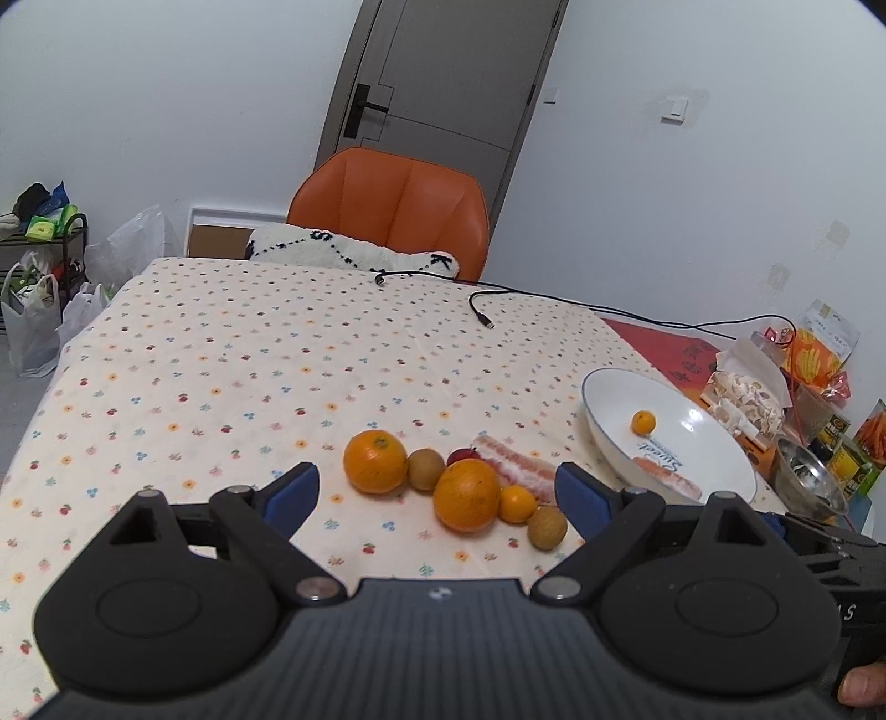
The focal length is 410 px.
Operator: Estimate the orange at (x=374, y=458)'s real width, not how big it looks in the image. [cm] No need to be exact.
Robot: 4 centimeters
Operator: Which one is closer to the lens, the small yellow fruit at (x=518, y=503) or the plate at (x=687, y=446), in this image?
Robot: The small yellow fruit
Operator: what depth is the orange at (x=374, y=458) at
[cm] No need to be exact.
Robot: 23 centimeters
